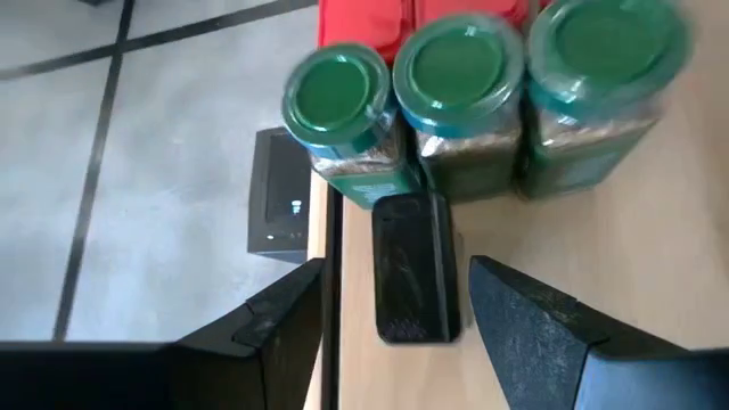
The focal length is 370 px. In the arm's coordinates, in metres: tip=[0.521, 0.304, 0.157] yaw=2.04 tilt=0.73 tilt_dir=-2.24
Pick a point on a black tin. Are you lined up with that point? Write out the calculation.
Black tin: at (416, 267)
Spot straight below the gripper: (422, 282)
Error right in the picture ≈ -0.001 m
Error up in the picture ≈ 0.006 m
Picture right, in the arm's axes = (cos(yaw), sin(yaw)) = (cos(2.04), sin(2.04)) = (-0.452, 0.892)
Picture up, in the arm's axes = (-sin(yaw), cos(yaw)) = (-0.892, -0.452)
Move = error right × picture right + error up × picture up = -0.001 × (-0.452, 0.892) + 0.006 × (-0.892, -0.452) = (-0.005, -0.004) m
Goal = tip + move = (0.521, 0.304) + (-0.005, -0.004) = (0.516, 0.300) m
Length of the move = √((-0.005)² + (-0.004)²) = 0.006 m
Lined up (within 0.02 m)? 0.006 < 0.02, so yes
